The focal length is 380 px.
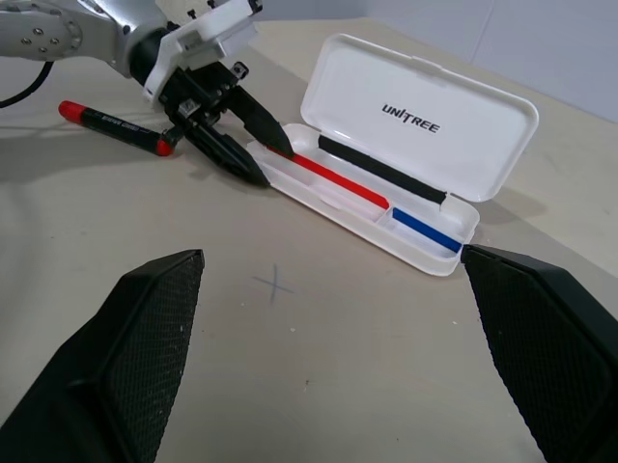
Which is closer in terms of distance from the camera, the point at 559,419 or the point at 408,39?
the point at 559,419

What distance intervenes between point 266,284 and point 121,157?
17.2 cm

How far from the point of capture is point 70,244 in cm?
23.2

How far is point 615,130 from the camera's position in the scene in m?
0.51

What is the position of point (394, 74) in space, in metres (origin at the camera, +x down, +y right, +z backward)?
(-0.117, 0.068, -0.284)

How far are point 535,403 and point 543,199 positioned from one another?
346 millimetres

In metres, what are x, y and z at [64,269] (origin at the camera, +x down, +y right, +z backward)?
(0.022, -0.139, -0.218)

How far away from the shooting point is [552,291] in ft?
0.23

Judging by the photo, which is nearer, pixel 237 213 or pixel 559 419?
pixel 559 419

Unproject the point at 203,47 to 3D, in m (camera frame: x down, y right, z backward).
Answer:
(-0.123, -0.068, -0.253)

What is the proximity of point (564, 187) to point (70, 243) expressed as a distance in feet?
1.42

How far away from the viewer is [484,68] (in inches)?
26.22

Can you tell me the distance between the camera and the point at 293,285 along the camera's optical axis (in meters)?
0.24

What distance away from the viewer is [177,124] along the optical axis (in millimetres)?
299

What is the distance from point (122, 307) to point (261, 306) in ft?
0.51

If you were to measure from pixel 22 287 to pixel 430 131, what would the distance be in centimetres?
27.9

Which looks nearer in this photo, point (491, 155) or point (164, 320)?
point (164, 320)

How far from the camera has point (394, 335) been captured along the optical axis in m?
0.21

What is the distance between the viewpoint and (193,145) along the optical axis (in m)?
0.33

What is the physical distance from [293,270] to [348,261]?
40mm

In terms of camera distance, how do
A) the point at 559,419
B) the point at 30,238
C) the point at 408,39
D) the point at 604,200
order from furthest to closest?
the point at 408,39 > the point at 604,200 > the point at 30,238 > the point at 559,419

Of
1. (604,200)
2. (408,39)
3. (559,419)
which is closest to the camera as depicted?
(559,419)

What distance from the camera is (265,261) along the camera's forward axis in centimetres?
24.7
